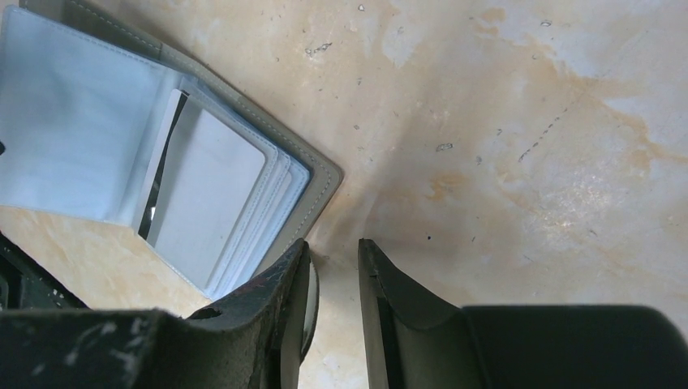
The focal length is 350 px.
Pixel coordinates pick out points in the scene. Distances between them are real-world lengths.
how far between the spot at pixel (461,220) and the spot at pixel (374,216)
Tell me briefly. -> ~3.5 centimeters
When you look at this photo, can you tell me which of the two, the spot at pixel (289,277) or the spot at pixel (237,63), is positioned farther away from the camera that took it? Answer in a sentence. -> That's the spot at pixel (237,63).
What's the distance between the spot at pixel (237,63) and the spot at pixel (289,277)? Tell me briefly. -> About 10.2 centimeters apart.
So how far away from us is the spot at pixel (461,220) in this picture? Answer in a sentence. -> The depth is 13.5 centimeters.
